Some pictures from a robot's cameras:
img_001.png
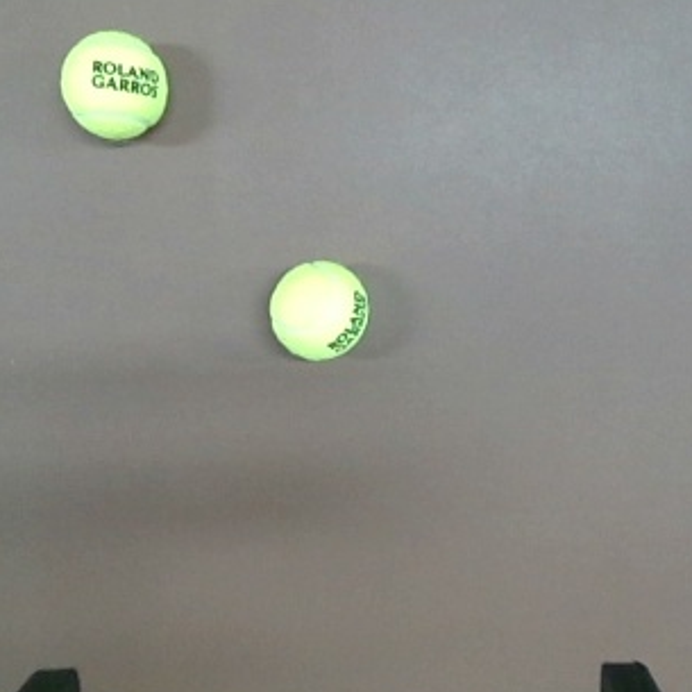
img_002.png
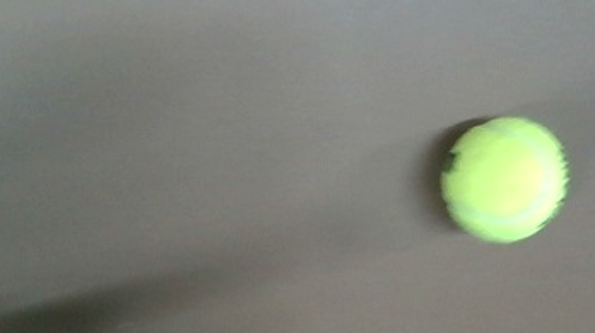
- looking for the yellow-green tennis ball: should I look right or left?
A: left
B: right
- B: right
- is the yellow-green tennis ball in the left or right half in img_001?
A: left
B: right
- A: left
